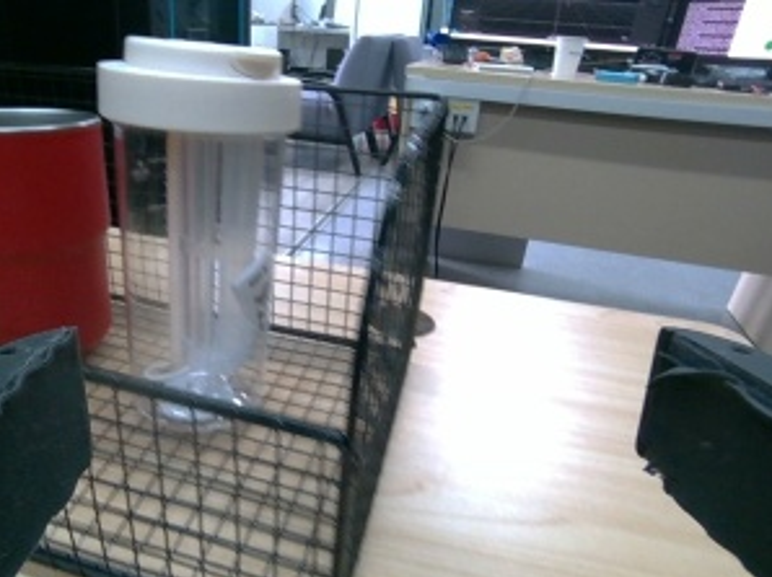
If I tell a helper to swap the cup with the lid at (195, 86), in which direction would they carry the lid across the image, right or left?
Left

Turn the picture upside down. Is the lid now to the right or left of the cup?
Left

